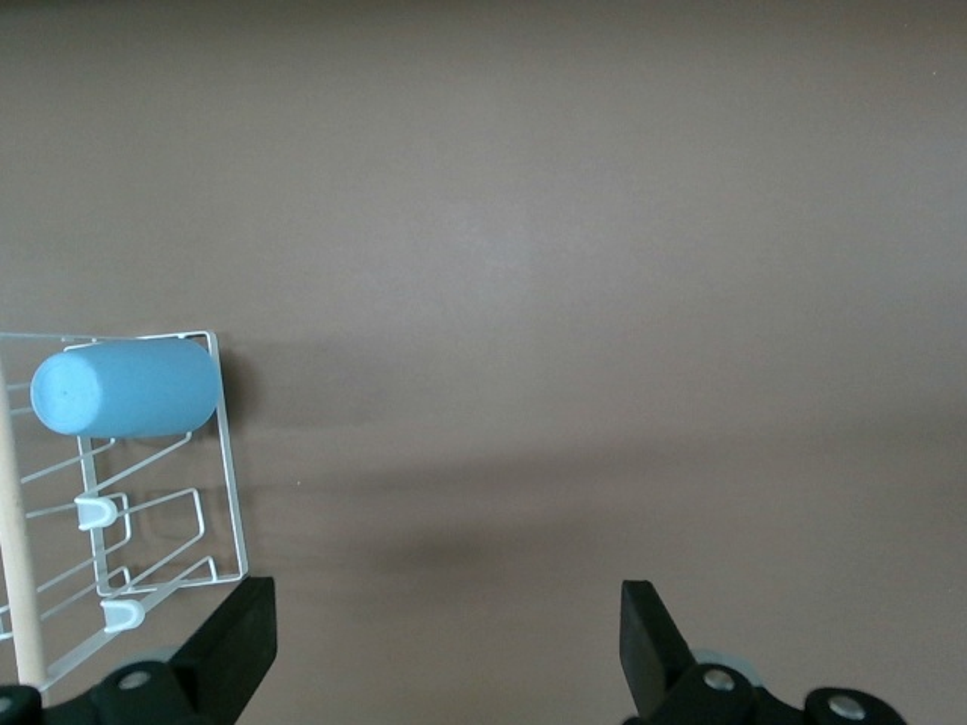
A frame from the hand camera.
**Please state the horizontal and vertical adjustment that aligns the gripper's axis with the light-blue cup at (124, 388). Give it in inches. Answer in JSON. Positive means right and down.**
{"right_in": -9.4, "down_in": -1.1}

